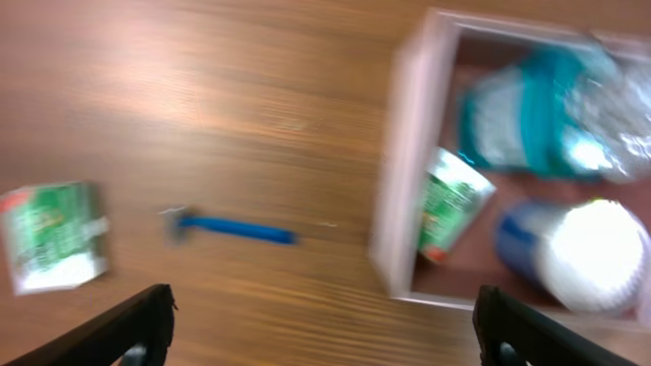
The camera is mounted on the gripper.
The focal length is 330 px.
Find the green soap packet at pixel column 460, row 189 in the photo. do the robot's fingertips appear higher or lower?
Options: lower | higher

lower

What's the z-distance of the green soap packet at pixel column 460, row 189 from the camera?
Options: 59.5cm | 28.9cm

28.9cm

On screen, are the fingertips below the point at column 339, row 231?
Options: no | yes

yes

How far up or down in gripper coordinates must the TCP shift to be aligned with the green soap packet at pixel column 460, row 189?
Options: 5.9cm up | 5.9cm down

5.9cm down

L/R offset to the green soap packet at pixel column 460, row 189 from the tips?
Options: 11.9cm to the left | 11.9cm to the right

11.9cm to the right

